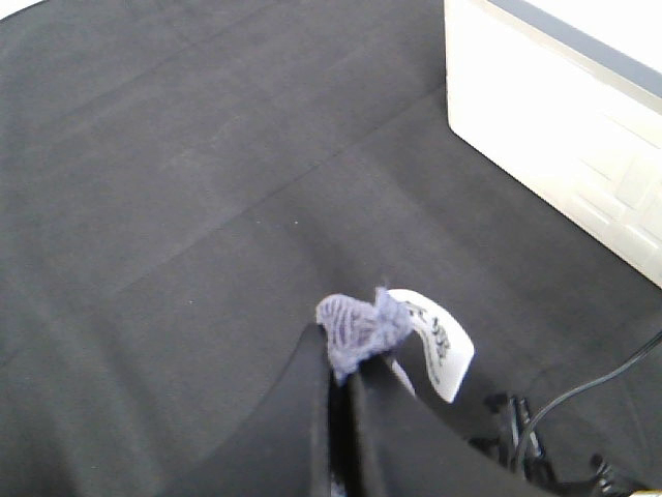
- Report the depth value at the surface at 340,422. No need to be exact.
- 0.10 metres
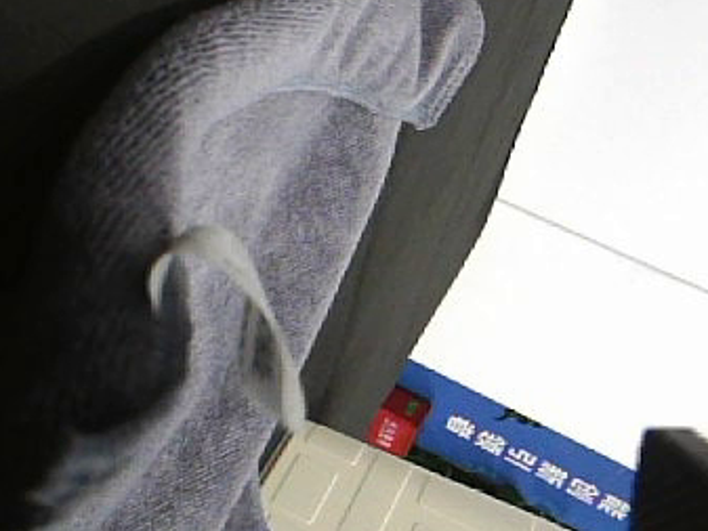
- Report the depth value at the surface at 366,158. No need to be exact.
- 0.36 metres
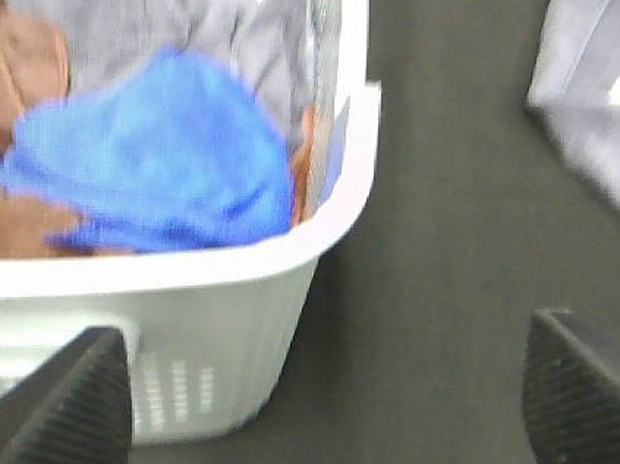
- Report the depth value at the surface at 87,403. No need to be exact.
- 0.10 metres
